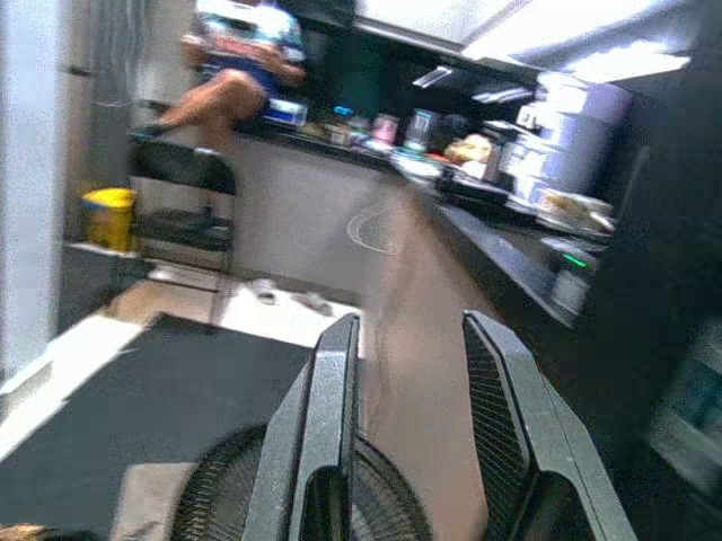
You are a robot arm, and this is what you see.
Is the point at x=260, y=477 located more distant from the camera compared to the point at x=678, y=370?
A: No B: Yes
A
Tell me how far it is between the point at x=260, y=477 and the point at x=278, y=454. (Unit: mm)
4 mm
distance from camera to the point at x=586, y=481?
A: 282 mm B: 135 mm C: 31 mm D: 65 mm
D
